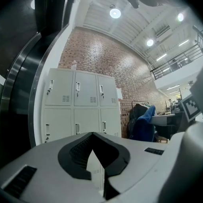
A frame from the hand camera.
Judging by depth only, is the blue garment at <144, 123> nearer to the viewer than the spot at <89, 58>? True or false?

true

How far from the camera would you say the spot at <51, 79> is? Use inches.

That's 18.8 inches.

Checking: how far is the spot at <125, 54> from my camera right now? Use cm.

Estimated at 224.4 centimetres.

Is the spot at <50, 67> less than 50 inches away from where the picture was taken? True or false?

true

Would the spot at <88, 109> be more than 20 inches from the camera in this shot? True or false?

true

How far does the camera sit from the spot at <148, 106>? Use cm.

Roughly 131.2 centimetres from the viewpoint.

